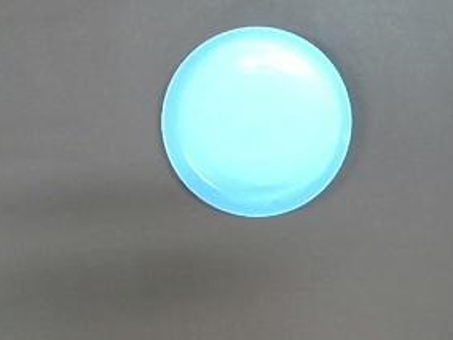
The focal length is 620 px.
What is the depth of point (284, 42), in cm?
60.2
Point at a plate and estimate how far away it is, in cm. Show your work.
Location: (259, 122)
Edges: (160, 122), (353, 122)
Size in the image = 353 - 160 = 193 px
True size ~ 18.9 cm
Depth = focal length * true size / size in the image = 620 * 18.9 / 193 = 60.7 cm
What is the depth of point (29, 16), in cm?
61.0
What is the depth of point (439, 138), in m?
0.612
